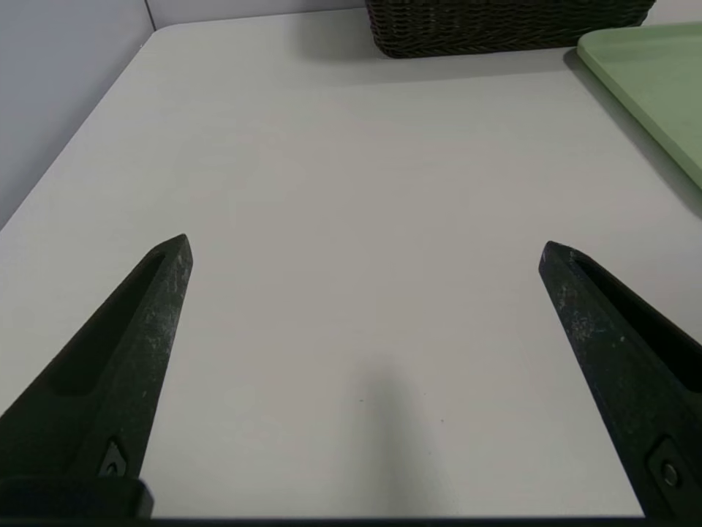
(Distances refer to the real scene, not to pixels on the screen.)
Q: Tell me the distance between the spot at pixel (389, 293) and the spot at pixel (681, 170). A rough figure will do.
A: In the real scene, the spot at pixel (389, 293) and the spot at pixel (681, 170) are separated by 21 centimetres, point to point.
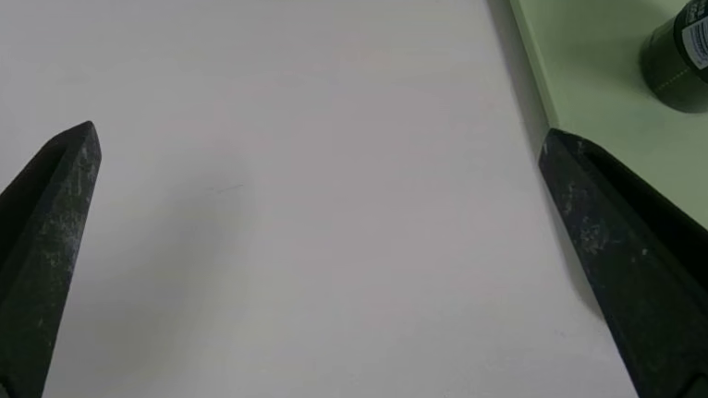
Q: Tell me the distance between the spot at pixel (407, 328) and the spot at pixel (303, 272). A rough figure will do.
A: In the real scene, the spot at pixel (407, 328) and the spot at pixel (303, 272) are separated by 5 centimetres, point to point.
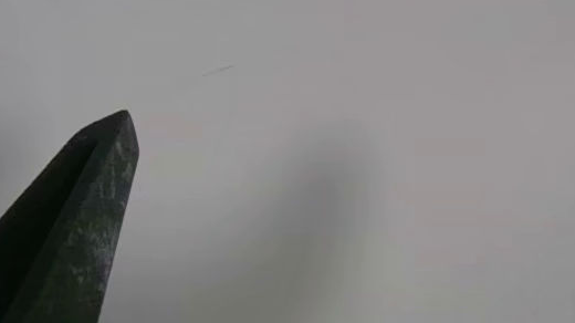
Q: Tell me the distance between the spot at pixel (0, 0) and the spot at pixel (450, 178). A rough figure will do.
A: In the real scene, the spot at pixel (0, 0) and the spot at pixel (450, 178) are separated by 15 centimetres, point to point.
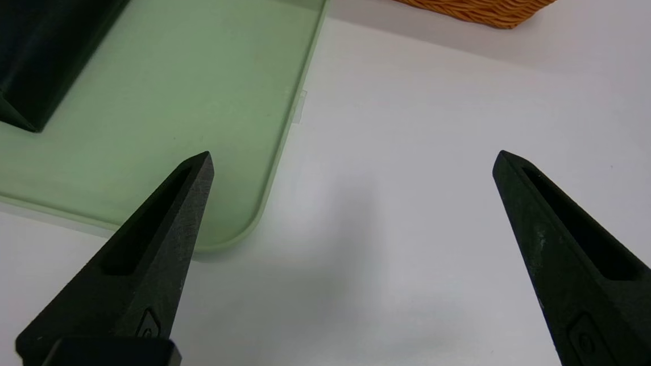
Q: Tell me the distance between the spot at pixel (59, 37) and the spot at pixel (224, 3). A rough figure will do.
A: In the real scene, the spot at pixel (59, 37) and the spot at pixel (224, 3) are separated by 13 centimetres, point to point.
